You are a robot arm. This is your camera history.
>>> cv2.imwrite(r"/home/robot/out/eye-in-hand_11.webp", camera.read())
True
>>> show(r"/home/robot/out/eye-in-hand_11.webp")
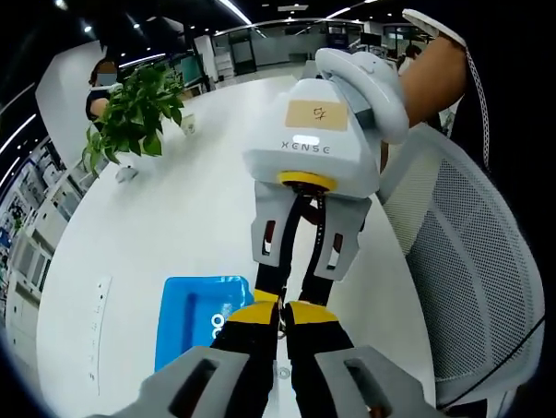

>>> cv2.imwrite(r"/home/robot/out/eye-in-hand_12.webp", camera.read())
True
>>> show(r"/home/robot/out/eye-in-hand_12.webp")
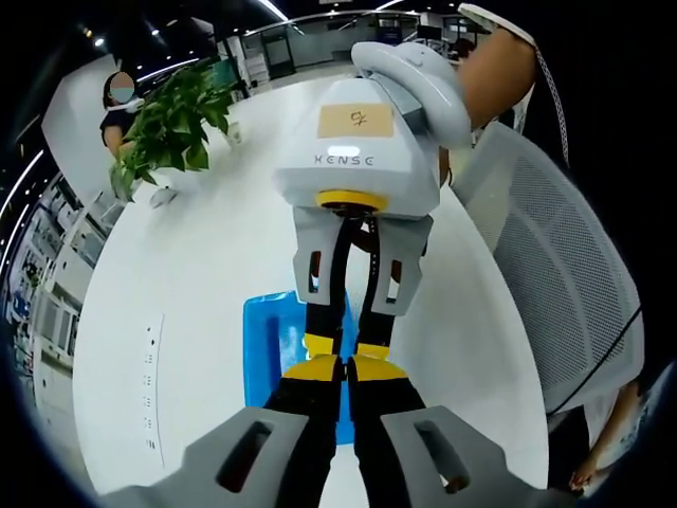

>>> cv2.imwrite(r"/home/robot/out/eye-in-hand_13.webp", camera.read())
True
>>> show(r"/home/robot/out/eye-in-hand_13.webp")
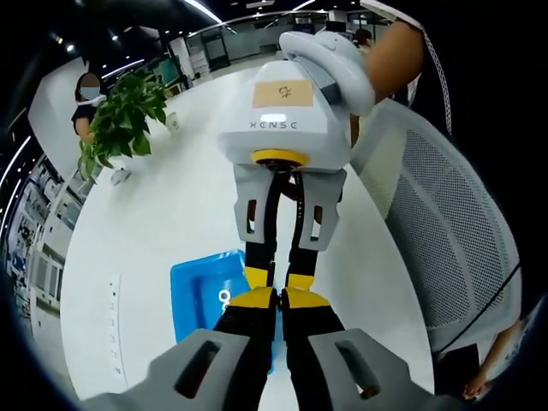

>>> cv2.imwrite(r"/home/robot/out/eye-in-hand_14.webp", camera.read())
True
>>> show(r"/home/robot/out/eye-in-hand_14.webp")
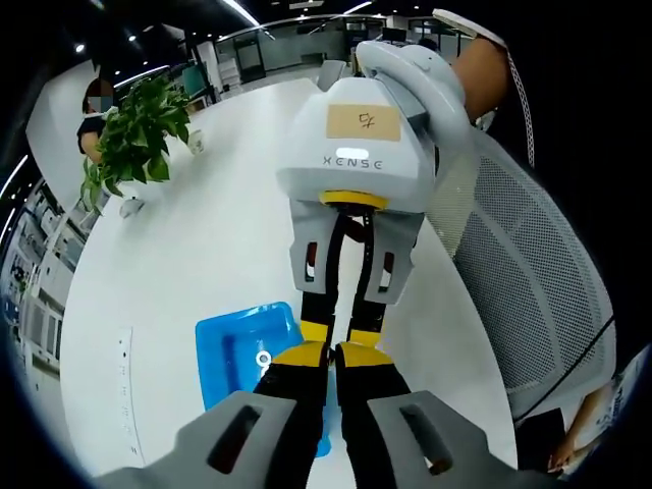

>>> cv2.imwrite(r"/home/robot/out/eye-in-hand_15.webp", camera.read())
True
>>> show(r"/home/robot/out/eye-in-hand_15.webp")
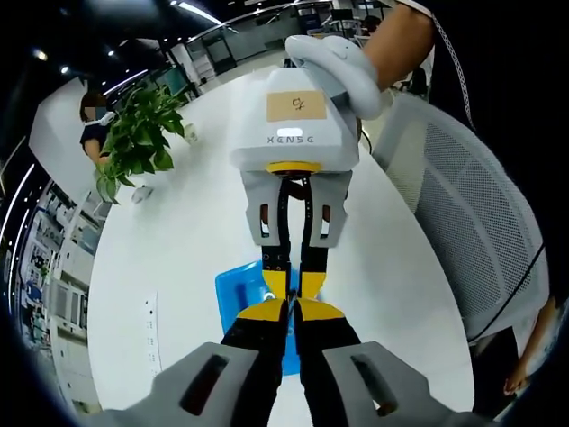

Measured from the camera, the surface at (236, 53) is 414.9 centimeters away.
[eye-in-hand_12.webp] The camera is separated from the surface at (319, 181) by 7.4 centimeters.
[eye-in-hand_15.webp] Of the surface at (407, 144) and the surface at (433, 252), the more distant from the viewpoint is the surface at (407, 144).
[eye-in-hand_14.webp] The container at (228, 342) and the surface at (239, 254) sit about 14.4 centimeters from each other.
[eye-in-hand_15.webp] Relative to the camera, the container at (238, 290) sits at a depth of 30.1 centimeters.
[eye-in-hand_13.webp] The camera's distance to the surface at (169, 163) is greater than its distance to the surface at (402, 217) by 21.4 centimeters.
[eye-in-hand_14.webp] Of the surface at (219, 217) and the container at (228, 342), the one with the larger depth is the surface at (219, 217).
